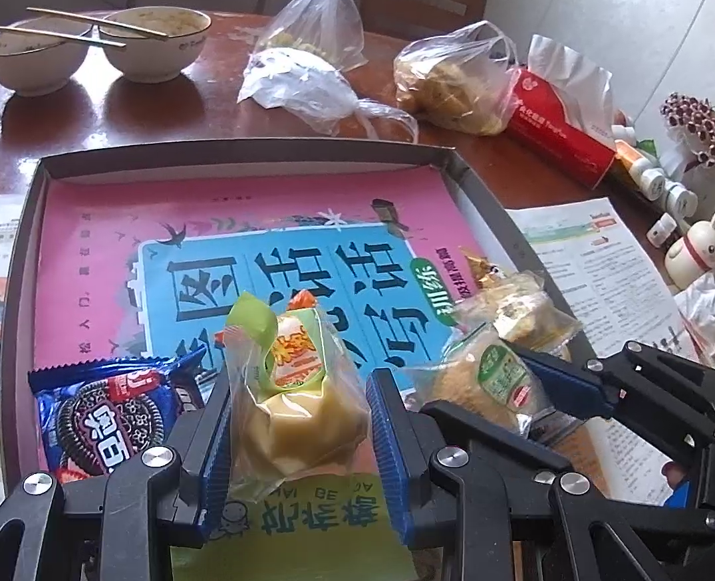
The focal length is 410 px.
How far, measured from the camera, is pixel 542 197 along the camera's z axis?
41.1 centimetres

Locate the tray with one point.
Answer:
(19, 284)

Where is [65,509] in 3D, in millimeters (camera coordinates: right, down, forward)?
(-57, 45, 58)

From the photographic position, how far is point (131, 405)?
0.371 feet

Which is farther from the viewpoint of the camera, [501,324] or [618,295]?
[618,295]

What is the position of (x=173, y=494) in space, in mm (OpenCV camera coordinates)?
(-36, 42, 70)

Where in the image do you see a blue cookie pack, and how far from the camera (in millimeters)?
(106, 417), 109 millimeters

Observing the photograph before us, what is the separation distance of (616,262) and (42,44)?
612 millimetres

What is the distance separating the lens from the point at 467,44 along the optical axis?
0.403 m

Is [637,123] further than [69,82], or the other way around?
[637,123]

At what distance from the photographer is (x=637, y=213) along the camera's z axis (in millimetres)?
508

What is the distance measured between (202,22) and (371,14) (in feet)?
2.710

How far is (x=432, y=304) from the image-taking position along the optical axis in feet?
0.812

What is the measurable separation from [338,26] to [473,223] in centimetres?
27.4

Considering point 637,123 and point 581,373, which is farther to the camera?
point 637,123

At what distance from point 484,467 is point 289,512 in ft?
0.210

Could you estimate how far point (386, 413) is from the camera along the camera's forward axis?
101 millimetres

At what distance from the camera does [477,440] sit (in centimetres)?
11.7

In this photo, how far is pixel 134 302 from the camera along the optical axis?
183 mm
